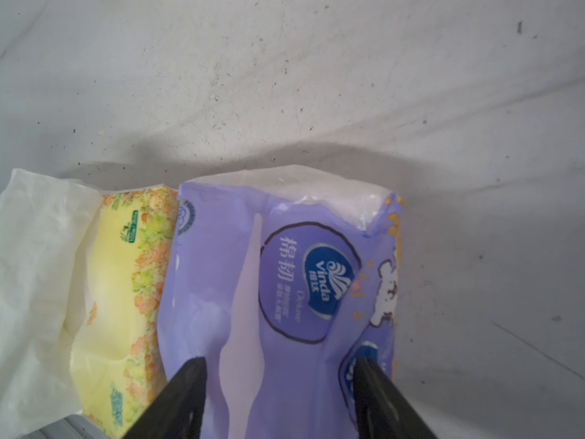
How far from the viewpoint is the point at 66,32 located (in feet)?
0.86

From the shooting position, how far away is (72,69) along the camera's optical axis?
9.95 inches

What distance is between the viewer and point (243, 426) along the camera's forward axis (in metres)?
0.09

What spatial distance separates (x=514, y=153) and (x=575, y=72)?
3.4cm

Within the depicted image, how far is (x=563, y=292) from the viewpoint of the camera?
0.11 m

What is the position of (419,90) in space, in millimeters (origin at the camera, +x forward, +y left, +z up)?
(129, -60, 57)

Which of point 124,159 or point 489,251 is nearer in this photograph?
point 489,251

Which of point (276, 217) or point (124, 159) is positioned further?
point (124, 159)

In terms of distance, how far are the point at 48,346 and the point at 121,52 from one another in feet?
0.71

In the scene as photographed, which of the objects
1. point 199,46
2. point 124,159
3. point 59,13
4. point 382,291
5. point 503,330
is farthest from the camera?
point 59,13

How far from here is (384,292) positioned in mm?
90

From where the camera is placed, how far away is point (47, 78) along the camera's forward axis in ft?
0.89

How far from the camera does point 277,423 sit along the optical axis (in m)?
0.09

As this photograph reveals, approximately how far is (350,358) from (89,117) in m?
0.28

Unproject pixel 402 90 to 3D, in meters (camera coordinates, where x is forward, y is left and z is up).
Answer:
(0.132, -0.053, 0.059)

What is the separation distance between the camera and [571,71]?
10.9cm

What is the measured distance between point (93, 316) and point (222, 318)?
0.283 ft
